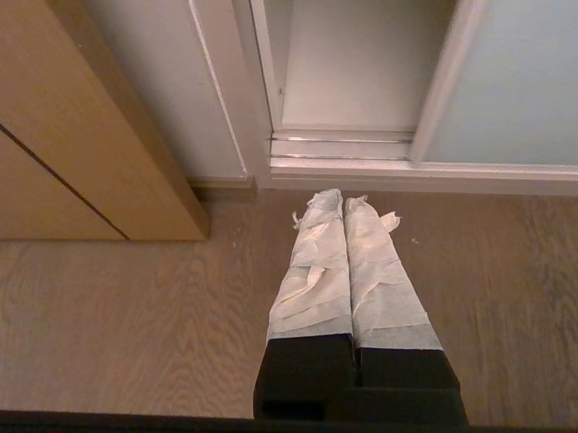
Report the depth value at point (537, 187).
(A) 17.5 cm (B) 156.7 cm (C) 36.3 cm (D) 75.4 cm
(D)
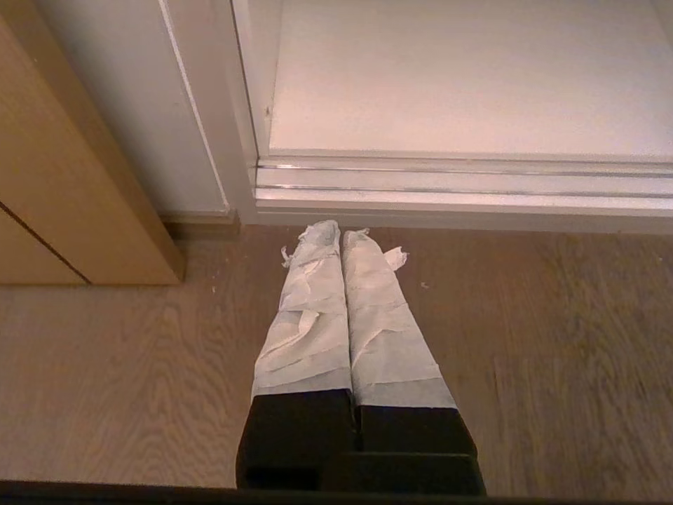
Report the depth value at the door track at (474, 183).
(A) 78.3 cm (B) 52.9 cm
(A)
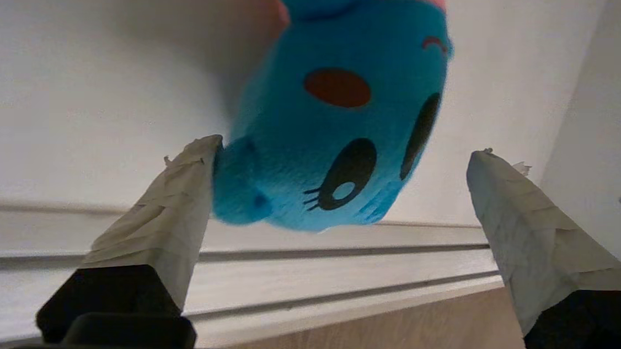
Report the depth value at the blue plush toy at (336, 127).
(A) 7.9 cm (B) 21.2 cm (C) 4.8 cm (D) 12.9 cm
(D)
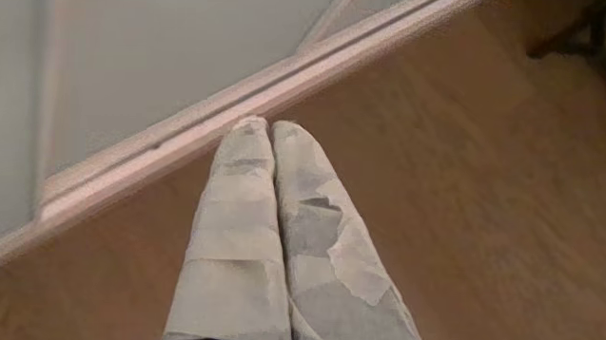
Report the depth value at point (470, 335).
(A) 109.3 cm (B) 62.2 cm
(A)
